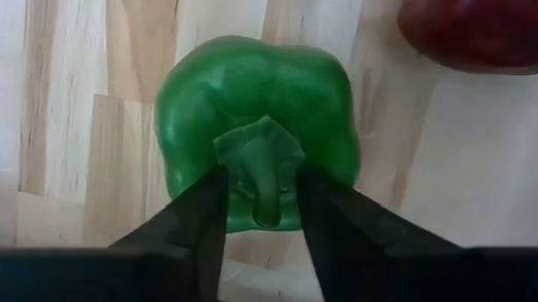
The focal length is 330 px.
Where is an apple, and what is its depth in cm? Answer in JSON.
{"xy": [478, 20], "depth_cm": 11.0}
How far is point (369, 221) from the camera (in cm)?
6.7
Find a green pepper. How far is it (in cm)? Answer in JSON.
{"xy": [254, 116], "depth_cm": 10.4}
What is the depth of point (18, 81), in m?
0.191
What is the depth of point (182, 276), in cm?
5.2
